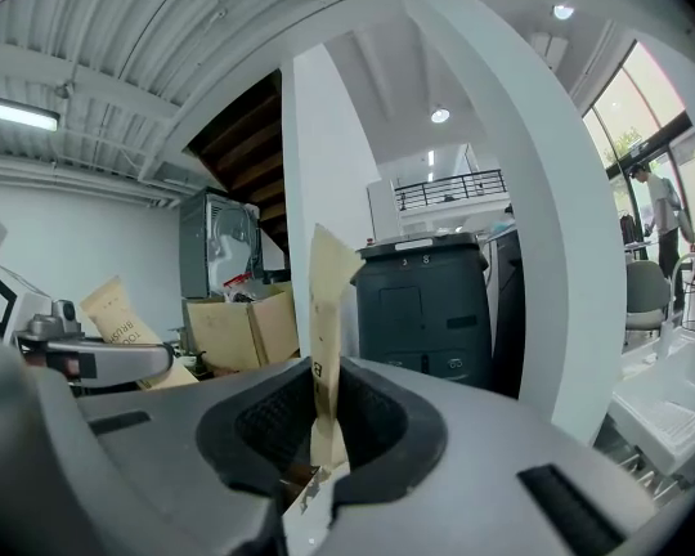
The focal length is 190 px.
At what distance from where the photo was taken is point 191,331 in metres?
0.829

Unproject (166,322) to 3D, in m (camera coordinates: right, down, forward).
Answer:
(-2.550, 0.701, 2.091)

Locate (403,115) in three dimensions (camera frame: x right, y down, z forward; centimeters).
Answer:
(155.2, -415.1, 398.6)

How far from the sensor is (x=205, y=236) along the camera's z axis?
114.5 cm

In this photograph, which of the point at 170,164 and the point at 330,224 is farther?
the point at 170,164

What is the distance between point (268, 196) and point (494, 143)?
6.141m

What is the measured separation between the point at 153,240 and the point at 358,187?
2.892 m

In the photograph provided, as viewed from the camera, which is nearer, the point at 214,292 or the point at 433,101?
the point at 214,292

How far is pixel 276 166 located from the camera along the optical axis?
1.637 metres

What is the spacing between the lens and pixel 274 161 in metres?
1.636

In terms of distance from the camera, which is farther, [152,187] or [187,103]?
[152,187]

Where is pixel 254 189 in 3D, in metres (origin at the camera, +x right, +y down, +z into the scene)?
(-1.098, -1.040, 1.994)

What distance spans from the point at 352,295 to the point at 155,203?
3012 mm

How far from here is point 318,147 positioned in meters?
0.958

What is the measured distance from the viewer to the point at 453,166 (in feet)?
15.964

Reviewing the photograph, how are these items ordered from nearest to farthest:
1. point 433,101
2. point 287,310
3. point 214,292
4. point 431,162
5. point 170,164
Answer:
point 287,310, point 214,292, point 170,164, point 433,101, point 431,162

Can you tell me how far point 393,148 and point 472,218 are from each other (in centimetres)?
295.5

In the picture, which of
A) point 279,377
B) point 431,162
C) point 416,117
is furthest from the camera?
point 431,162

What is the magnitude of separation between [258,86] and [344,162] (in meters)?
0.998

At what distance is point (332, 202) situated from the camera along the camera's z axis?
105.9 centimetres

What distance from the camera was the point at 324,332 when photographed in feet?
0.296

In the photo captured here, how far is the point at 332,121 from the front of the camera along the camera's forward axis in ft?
4.101

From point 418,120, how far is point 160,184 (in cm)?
590.4
